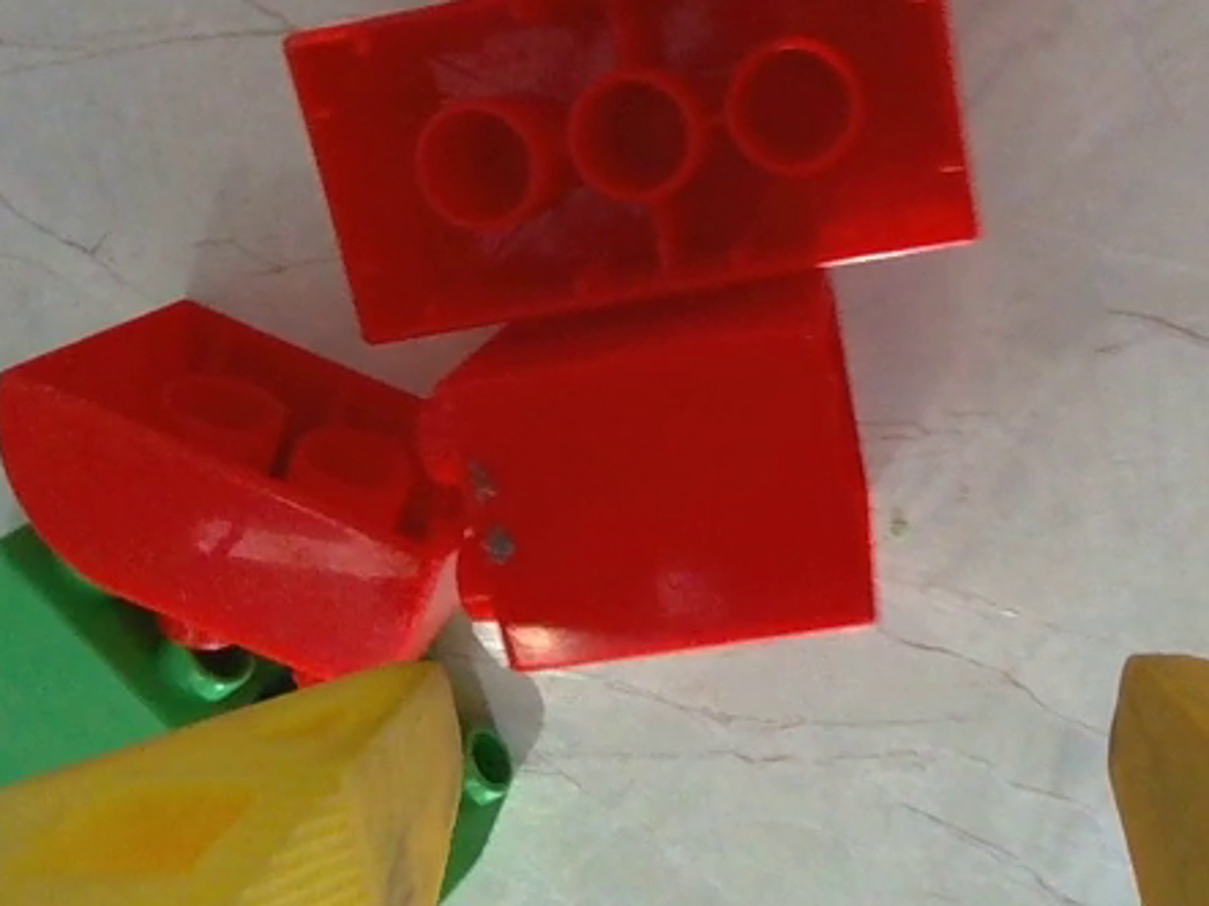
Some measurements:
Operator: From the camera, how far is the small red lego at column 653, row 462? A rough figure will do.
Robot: 4 in
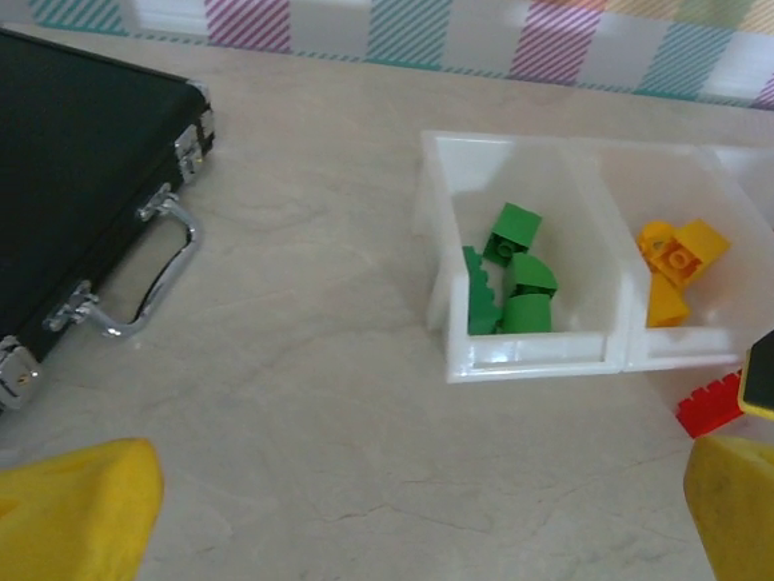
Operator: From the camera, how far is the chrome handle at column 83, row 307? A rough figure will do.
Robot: 12 in
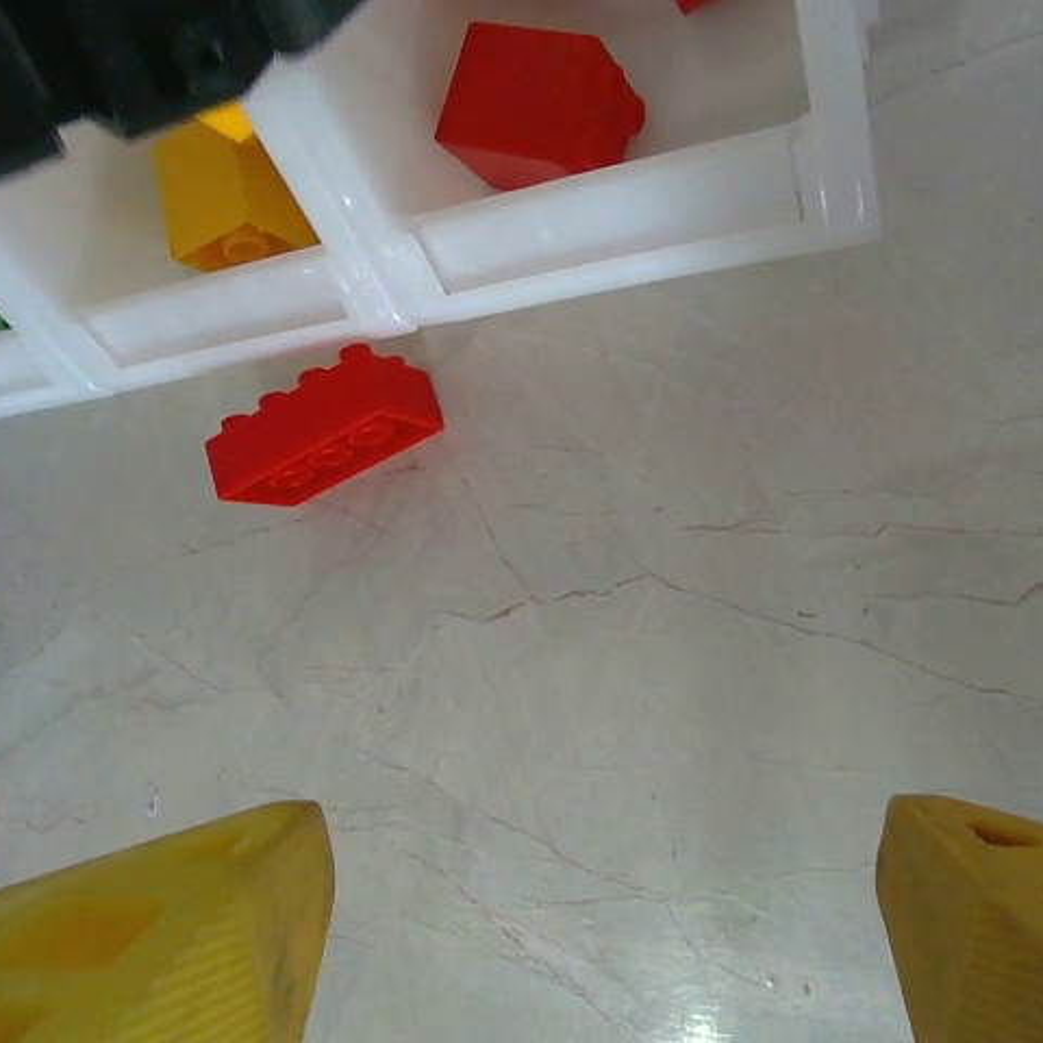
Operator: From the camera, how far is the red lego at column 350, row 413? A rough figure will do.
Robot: 9 in
